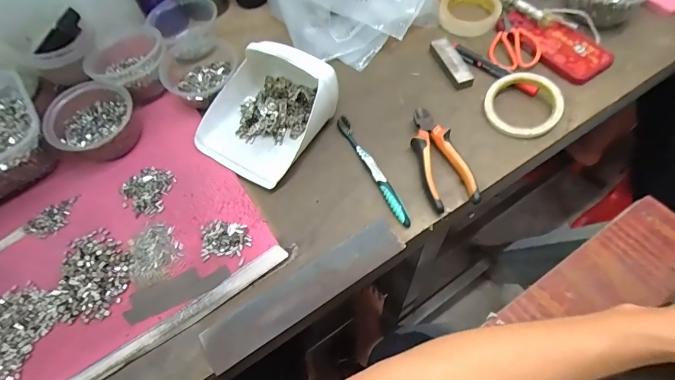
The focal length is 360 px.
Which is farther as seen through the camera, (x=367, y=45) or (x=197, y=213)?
(x=367, y=45)

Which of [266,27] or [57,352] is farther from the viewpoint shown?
[266,27]

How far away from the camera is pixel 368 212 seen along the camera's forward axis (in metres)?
0.45

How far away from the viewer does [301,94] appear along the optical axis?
20.88 inches

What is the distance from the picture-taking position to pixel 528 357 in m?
0.27

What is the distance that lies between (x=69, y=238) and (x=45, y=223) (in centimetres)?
4.3

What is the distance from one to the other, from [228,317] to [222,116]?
275mm

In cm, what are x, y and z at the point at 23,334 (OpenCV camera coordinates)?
(-34.9, 16.0, 40.4)

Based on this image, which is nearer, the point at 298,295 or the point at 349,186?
the point at 298,295

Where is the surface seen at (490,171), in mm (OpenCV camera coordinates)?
(200, -24, 474)

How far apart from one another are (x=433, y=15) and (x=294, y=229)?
42.7cm

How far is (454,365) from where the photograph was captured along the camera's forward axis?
264 mm

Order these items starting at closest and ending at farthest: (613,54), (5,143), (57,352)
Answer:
(57,352) → (5,143) → (613,54)

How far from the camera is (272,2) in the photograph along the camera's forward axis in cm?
63.3

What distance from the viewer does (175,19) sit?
2.030 ft

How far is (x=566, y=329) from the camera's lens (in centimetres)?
27.5

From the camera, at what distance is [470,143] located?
0.50 m

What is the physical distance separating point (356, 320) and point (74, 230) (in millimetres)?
649

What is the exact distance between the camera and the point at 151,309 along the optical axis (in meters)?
0.41

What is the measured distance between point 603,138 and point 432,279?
2.071ft

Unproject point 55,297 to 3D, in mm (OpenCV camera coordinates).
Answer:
(-328, 125, 422)

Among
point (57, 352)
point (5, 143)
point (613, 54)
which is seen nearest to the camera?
point (57, 352)

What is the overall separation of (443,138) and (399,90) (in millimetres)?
123
